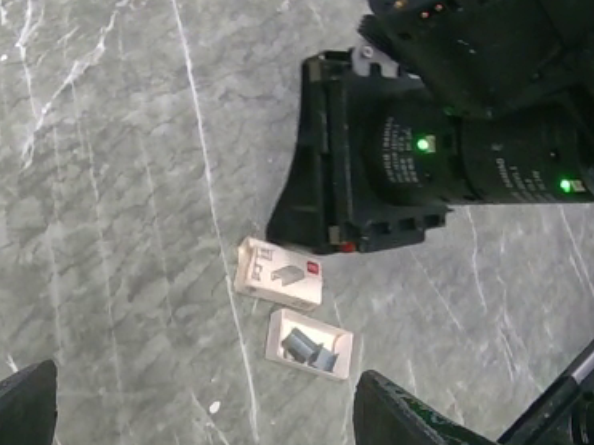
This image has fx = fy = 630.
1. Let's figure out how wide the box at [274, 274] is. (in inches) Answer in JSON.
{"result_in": 1.3}
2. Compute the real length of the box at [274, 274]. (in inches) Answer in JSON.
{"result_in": 2.2}
